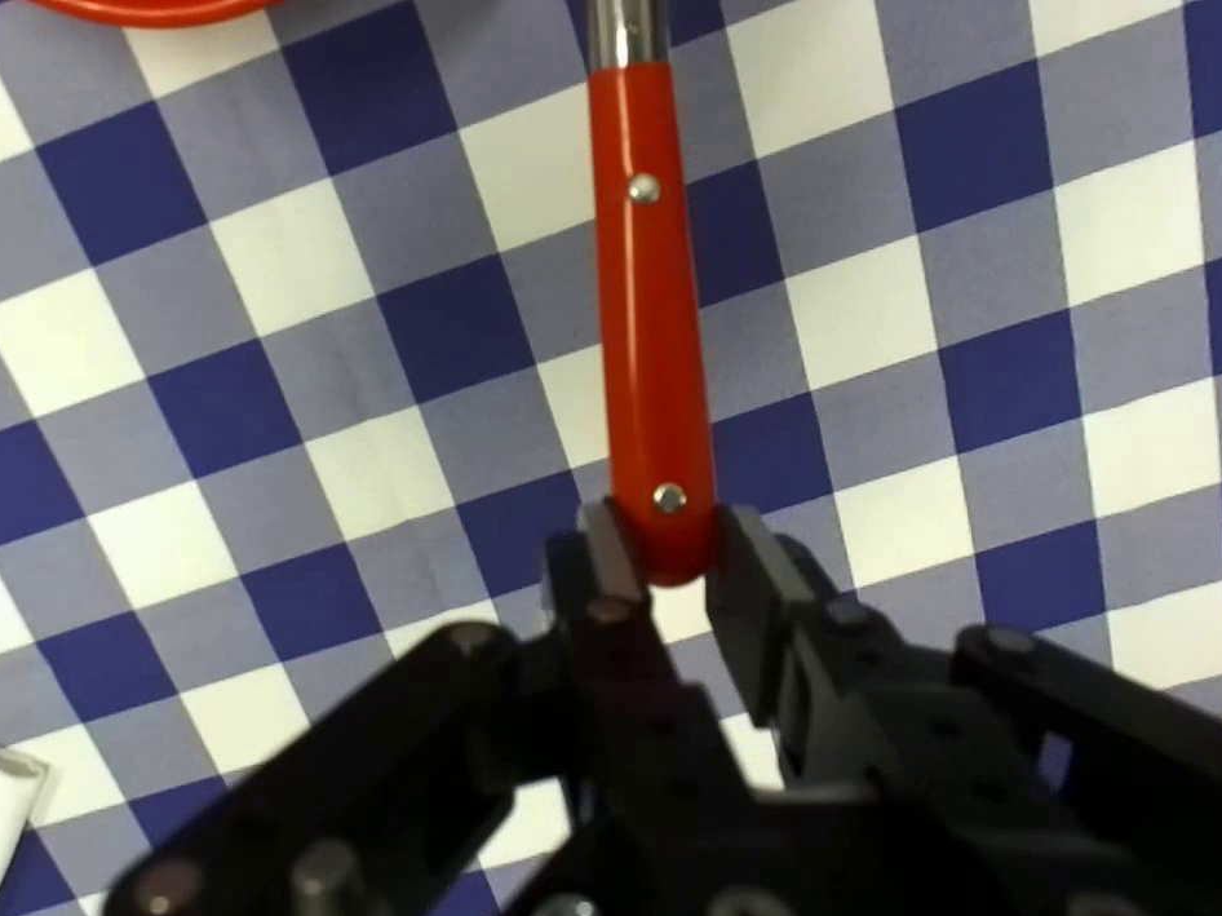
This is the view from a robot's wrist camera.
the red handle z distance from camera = 162 mm
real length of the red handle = 90 mm
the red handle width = 16 mm
